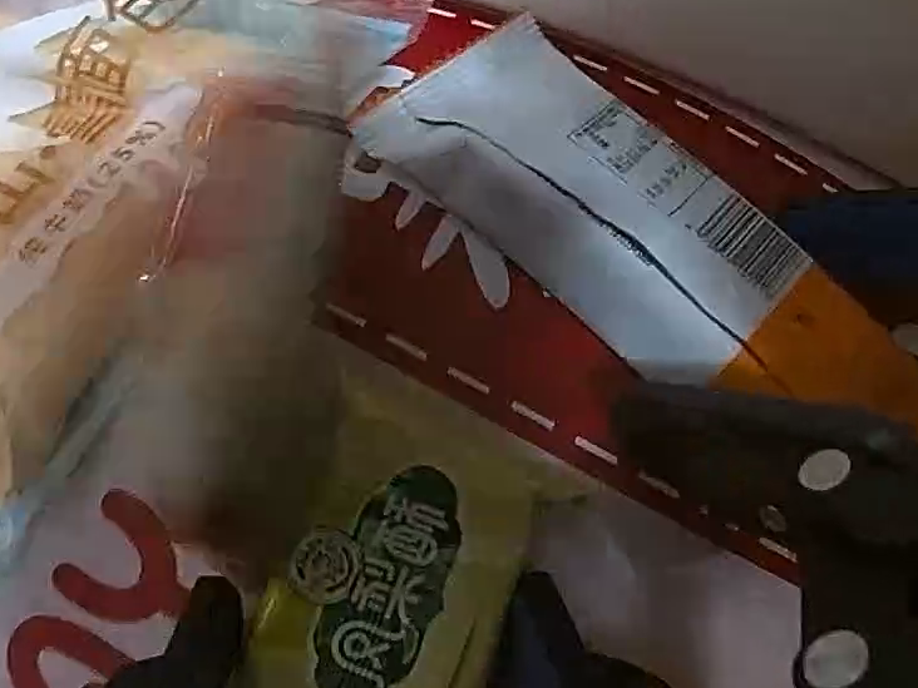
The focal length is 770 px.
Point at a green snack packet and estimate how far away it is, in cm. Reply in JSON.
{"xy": [363, 678], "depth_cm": 10.8}
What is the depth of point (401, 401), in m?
0.141
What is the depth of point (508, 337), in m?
0.144
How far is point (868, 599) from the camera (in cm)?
7.0
